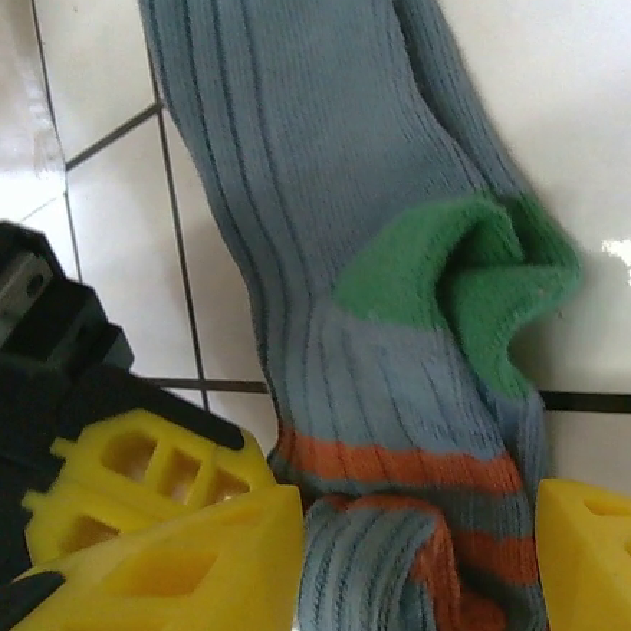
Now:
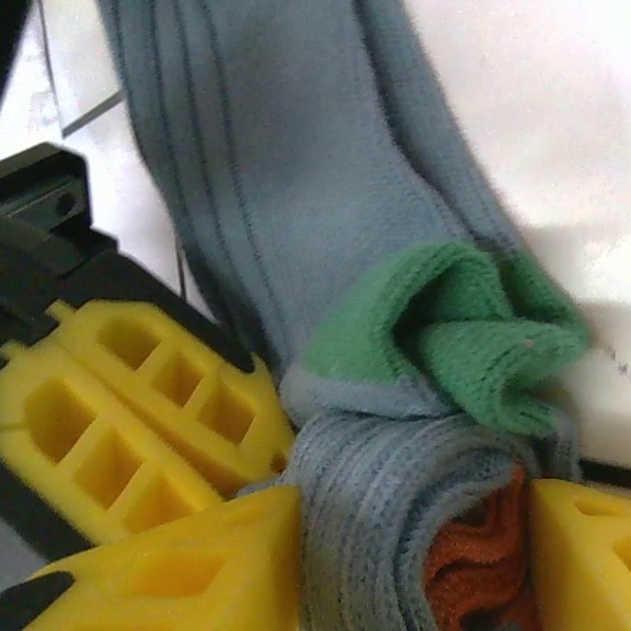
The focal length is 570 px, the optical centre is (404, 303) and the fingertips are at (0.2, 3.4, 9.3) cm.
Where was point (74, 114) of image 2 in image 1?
[79, 147]
